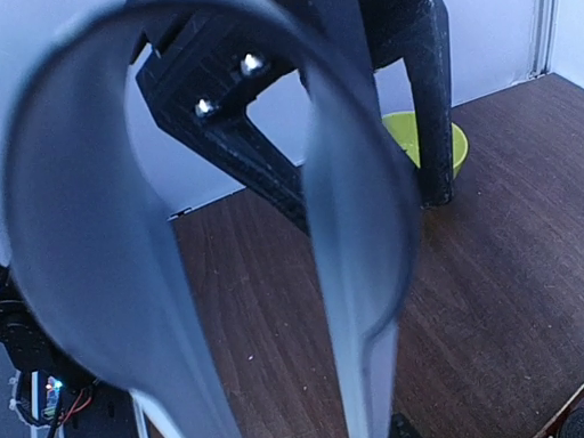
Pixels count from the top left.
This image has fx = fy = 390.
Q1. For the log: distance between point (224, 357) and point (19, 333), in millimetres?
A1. 162

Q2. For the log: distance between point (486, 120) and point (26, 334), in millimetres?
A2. 539

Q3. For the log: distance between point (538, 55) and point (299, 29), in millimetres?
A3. 685

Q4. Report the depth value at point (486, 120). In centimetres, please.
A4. 45.4

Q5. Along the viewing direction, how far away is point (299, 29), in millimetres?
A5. 70

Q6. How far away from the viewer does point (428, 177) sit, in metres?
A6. 0.136

